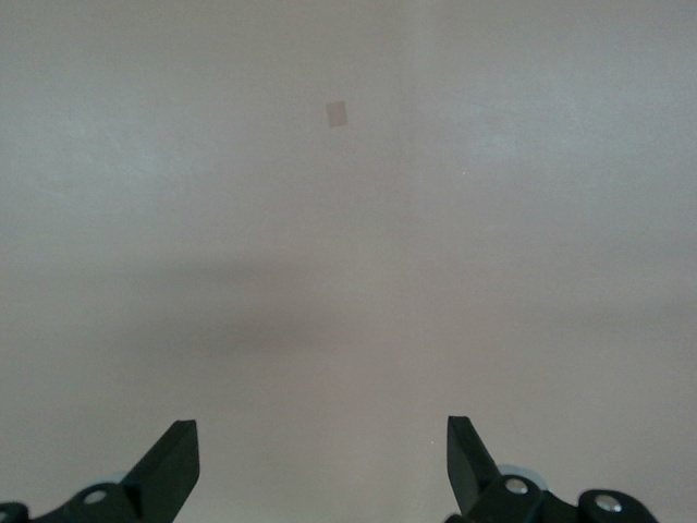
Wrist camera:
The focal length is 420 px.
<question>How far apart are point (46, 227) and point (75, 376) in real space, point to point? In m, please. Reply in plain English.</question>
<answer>Just about 0.221 metres.</answer>
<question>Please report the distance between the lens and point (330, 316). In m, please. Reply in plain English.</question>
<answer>Point (330, 316) sits about 0.580 metres away.</answer>
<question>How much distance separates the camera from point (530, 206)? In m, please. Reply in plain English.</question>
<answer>Roughly 0.536 metres from the viewpoint.</answer>
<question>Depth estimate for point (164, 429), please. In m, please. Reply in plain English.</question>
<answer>Depth: 0.627 metres.</answer>
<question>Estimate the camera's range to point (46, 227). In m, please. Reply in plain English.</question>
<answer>I'd say 0.578 metres.</answer>
